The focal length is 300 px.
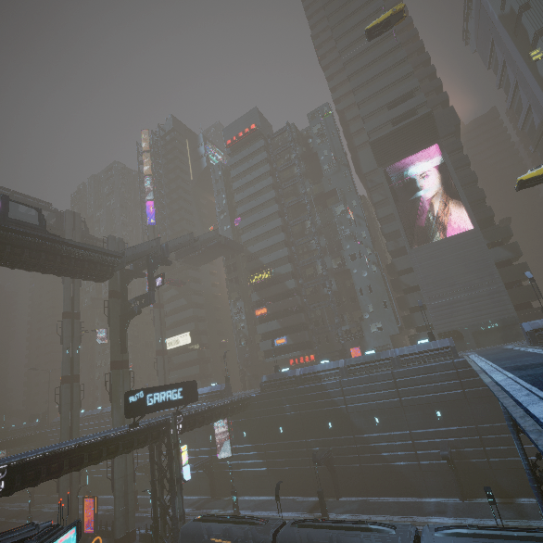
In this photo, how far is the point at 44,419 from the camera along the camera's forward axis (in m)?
69.5

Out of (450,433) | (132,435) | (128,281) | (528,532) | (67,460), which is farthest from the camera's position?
(128,281)

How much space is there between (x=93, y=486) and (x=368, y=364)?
54.7 meters

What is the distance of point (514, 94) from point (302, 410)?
7678 centimetres

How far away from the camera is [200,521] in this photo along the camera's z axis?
21134 millimetres

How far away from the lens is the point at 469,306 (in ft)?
125

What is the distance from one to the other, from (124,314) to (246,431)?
2205 cm

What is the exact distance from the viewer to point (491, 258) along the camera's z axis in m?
37.8

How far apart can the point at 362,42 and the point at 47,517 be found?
9158 centimetres

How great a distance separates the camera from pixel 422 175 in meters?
60.2

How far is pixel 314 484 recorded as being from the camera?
110 ft

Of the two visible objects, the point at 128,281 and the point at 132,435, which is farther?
the point at 128,281

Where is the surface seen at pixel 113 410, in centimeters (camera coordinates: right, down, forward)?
(-1815, 1607, 3411)

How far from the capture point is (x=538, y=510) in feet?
73.2

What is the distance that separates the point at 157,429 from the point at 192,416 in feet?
13.4

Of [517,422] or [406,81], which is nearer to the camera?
[517,422]

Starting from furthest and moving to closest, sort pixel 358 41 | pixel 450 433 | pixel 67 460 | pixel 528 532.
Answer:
pixel 358 41 > pixel 450 433 > pixel 67 460 > pixel 528 532

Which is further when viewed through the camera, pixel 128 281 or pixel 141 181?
pixel 141 181

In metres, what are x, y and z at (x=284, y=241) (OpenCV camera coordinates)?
(2.31, -5.37, 53.47)

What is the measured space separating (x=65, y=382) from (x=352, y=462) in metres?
38.2

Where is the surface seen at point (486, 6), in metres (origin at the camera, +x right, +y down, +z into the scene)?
(43.68, -53.73, 60.91)

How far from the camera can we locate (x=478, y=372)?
1495 cm

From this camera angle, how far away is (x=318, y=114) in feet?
192
